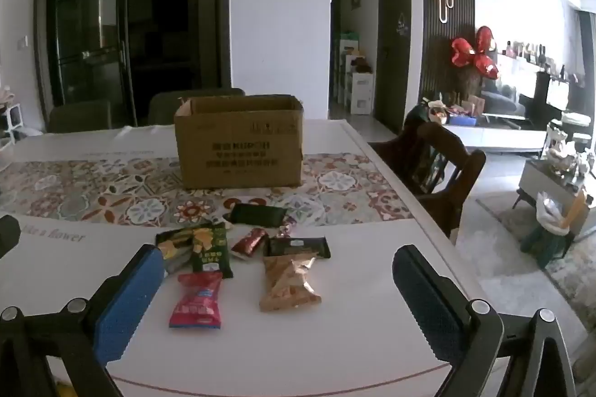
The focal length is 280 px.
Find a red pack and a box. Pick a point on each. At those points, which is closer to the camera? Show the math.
Red pack: at (196, 299), depth ~ 27.1 cm
Box: at (239, 140), depth ~ 49.2 cm
Depths: 27.1 < 49.2
Closer to the camera: red pack
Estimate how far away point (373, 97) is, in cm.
367.1
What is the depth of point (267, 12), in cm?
146.8
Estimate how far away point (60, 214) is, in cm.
42.9
